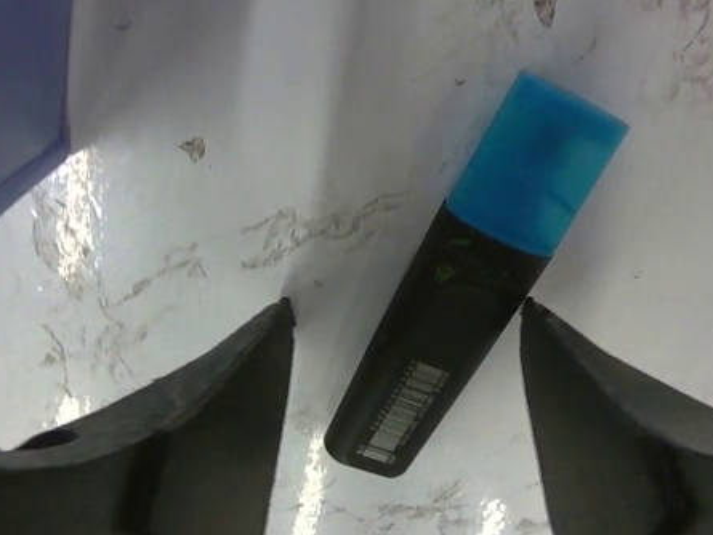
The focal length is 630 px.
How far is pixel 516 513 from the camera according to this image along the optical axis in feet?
0.614

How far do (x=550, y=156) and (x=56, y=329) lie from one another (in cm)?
12.2

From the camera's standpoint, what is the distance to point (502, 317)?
0.139m

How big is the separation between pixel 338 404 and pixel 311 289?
0.115 ft

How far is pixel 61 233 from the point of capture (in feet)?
0.480

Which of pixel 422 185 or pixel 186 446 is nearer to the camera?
pixel 186 446

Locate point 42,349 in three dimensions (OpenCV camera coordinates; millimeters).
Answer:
(-76, 20, 160)

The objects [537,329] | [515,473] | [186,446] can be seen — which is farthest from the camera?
[515,473]

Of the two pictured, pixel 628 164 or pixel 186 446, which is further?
pixel 628 164

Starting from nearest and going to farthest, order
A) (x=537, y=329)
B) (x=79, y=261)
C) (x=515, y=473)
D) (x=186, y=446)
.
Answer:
1. (x=186, y=446)
2. (x=537, y=329)
3. (x=79, y=261)
4. (x=515, y=473)

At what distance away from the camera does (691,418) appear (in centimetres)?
7.7

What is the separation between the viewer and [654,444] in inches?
2.67

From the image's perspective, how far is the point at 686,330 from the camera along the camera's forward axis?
15.8cm

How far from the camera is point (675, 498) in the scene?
60 millimetres

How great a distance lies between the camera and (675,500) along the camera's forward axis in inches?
2.35

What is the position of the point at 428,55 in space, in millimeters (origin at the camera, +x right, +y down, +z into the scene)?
(15, -44, 127)

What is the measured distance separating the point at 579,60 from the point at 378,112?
4.4 cm

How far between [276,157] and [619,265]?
8.6cm

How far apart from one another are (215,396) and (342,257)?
0.061 metres

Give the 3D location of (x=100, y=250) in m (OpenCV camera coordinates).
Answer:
(-0.058, -0.004, 0.148)

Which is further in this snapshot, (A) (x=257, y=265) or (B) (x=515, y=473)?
(B) (x=515, y=473)

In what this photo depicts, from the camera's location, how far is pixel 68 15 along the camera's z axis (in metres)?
0.125

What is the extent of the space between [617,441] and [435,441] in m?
0.102
